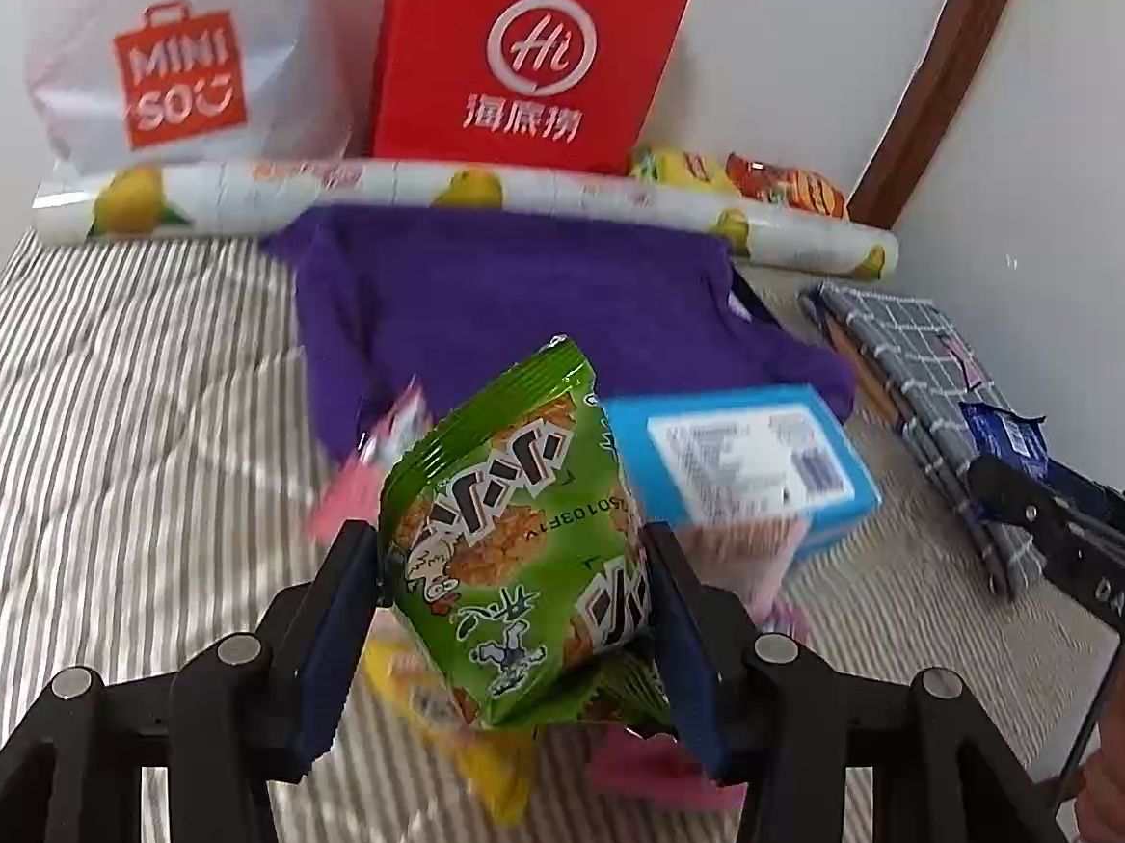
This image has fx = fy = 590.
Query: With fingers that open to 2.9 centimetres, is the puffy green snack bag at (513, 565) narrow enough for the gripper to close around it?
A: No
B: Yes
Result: A: No
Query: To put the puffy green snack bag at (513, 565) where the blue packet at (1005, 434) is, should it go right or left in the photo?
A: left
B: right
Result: B: right
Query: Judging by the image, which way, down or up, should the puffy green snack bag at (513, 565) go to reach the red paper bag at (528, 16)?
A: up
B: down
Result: A: up
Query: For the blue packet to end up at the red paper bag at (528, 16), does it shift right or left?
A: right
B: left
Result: B: left
